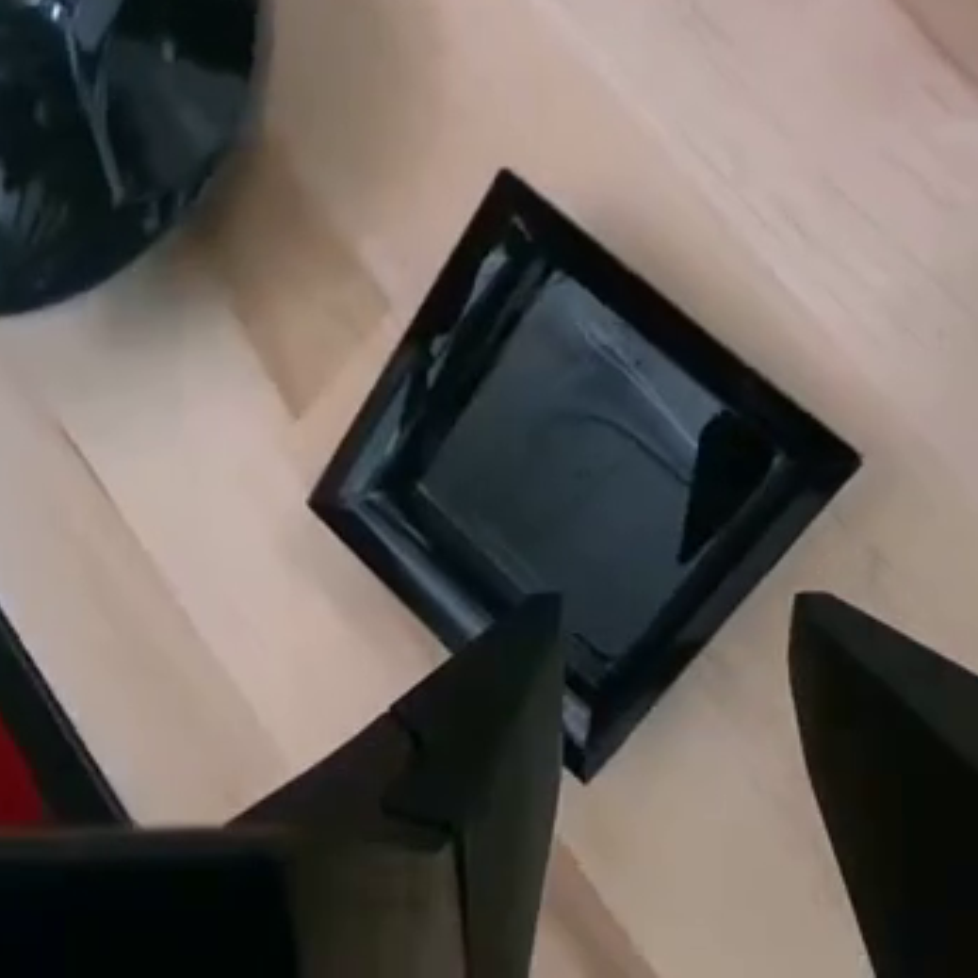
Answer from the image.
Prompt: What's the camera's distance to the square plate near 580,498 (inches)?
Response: 5.6 in

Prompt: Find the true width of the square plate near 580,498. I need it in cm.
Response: 6.6 cm

